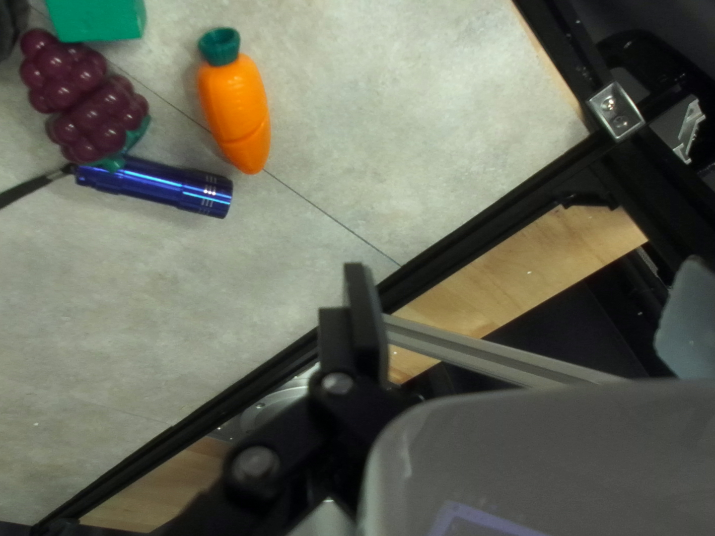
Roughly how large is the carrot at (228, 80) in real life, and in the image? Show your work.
Real span ≈ 7.9 cm
Edge pixels: (215, 29), (252, 174)
Apparent span = sqrt((252 - 215)^2 + (174 - 29)^2) = 150 px
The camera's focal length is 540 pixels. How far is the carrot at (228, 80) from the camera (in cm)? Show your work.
Depth = focal length * real span / apparent span = 540 * 7.9 / 150 = 28.4 cm
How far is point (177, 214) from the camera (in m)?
0.354
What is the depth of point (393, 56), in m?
0.295
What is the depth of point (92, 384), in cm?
48.0
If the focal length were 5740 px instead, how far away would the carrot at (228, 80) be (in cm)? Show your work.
Depth = focal length * real span / apparent span = 5740 * 7.9 / 150 = 302.3 cm
